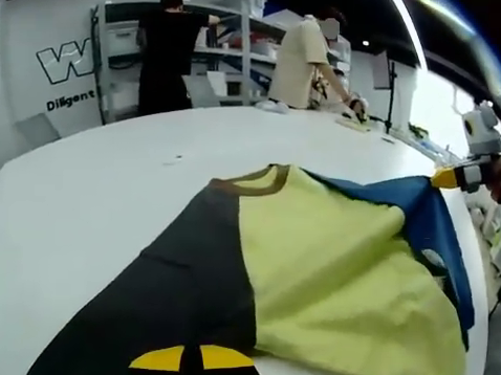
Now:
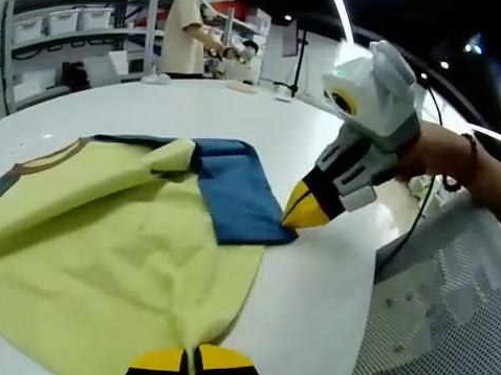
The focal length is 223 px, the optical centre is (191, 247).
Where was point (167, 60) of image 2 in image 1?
[280, 88]
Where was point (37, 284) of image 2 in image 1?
[334, 362]
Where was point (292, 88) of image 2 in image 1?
[387, 124]
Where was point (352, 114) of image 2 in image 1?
moved
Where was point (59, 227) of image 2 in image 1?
[331, 291]
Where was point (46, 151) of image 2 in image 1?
[227, 173]
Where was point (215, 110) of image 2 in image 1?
[357, 154]
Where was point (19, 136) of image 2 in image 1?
[162, 145]
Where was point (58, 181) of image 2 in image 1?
[285, 223]
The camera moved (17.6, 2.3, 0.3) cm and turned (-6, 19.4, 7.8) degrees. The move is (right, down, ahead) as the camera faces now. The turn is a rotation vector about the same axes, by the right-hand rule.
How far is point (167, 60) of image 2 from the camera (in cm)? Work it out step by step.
Same point in image 1: (280, 88)
Lens distortion: too large to triangulate
Depth by eye: about 103.3 cm
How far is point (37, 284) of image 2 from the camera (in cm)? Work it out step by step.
Same point in image 1: (334, 362)
Lens distortion: too large to triangulate
Depth by eye: about 13.8 cm
